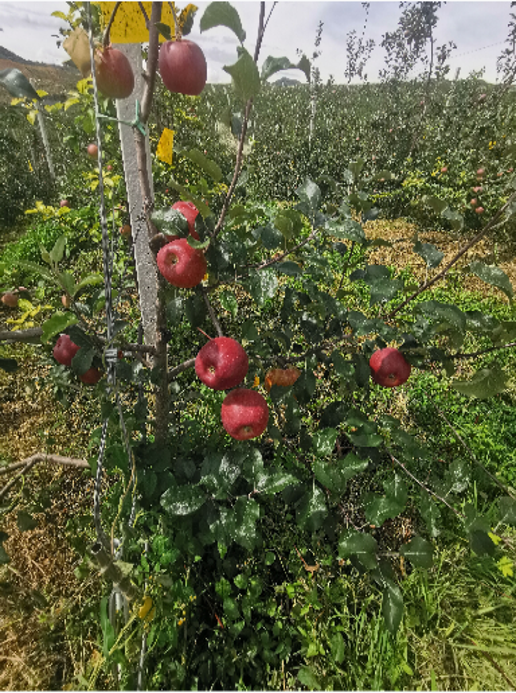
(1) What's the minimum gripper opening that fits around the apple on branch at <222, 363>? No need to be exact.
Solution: Around 3 inches.
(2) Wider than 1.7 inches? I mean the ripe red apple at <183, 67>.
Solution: Yes.
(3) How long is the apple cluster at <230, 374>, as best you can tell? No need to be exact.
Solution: Around 6 inches.
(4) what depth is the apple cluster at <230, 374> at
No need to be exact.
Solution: Around 28 inches.
